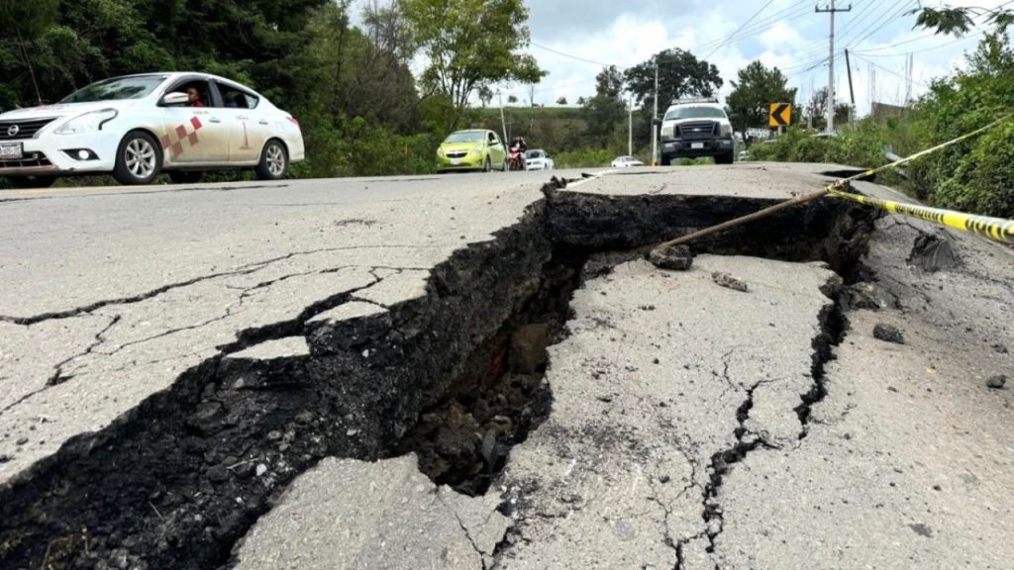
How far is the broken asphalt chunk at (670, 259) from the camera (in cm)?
414.5
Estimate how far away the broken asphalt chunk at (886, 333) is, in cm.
342.6
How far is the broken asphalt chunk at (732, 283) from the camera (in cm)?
388.1
